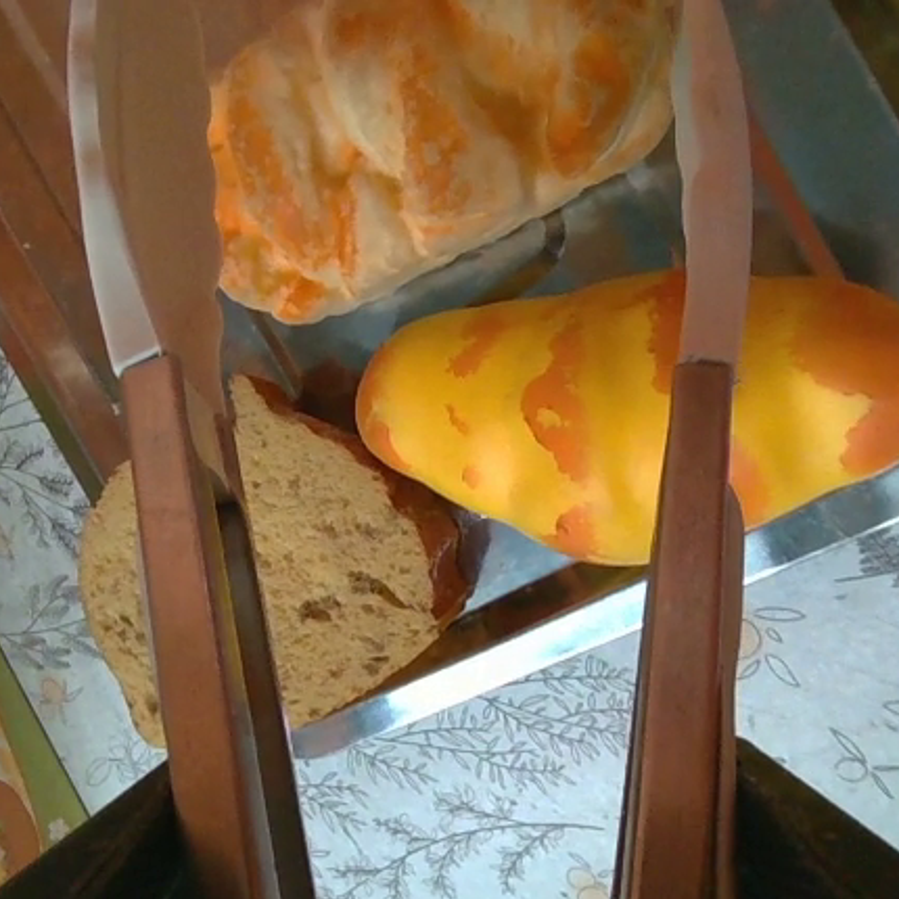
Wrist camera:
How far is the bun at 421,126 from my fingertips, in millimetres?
117mm

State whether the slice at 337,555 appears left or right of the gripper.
Left

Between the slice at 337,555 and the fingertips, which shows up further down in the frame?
The fingertips

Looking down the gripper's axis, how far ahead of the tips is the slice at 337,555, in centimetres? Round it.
11cm

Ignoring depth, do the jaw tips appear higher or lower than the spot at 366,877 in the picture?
Higher

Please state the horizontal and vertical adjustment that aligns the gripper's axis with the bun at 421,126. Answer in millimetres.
Left 7mm / up 67mm

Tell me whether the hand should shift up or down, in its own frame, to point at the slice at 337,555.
Down

